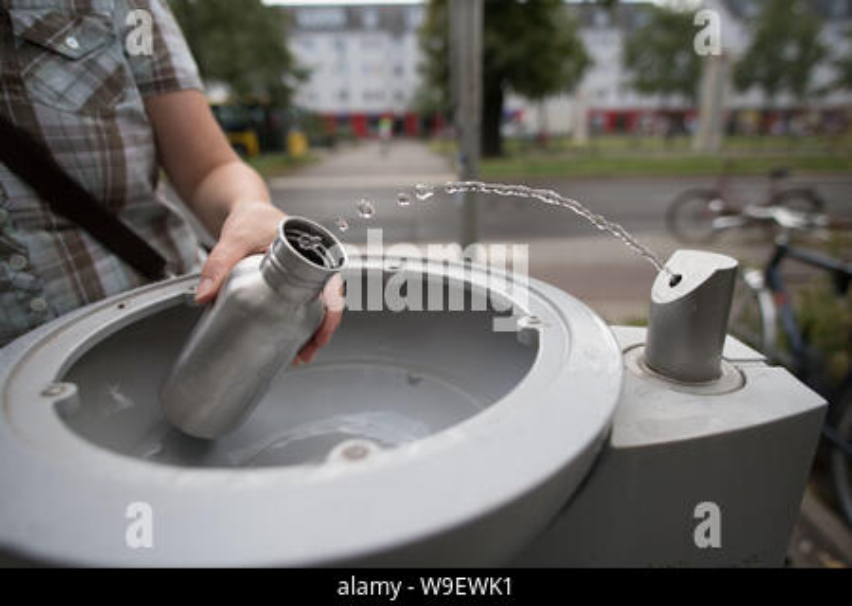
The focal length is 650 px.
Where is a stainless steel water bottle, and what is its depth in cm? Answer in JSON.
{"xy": [252, 330], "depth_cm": 45.6}
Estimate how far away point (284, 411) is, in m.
0.610
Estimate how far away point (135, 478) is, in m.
0.337
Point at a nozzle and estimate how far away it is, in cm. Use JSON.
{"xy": [690, 317], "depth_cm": 47.5}
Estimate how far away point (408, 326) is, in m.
0.633
